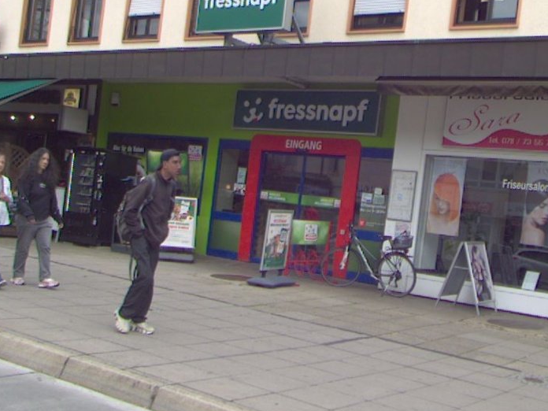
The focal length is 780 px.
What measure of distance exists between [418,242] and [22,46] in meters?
12.7

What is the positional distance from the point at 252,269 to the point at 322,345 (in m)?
6.64

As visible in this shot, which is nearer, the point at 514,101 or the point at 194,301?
the point at 194,301

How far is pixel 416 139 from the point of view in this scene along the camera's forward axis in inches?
507

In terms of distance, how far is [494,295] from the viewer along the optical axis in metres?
11.5

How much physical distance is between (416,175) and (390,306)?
265cm

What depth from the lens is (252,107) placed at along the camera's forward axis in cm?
1534

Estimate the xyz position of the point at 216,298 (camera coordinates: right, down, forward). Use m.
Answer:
(-0.76, 1.19, 10.47)

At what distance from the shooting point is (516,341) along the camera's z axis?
915cm

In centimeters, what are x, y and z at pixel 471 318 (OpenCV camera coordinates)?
(275, 151, 1055)

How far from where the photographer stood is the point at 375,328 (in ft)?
30.0

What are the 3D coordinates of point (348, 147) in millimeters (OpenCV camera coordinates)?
(1374, -1010, 14063)

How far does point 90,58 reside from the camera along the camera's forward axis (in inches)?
608

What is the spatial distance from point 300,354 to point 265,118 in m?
8.41

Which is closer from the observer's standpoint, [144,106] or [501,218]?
[501,218]

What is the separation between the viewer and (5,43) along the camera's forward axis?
69.4 ft

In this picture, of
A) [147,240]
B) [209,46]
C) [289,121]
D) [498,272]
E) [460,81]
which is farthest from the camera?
[289,121]

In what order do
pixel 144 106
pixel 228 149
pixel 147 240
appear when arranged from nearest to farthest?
1. pixel 147 240
2. pixel 228 149
3. pixel 144 106

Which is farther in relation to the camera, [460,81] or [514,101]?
[514,101]

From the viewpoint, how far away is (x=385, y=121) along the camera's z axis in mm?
13604

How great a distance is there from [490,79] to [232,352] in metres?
5.79

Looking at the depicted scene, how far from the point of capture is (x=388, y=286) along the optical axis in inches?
496

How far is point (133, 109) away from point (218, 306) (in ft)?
29.8
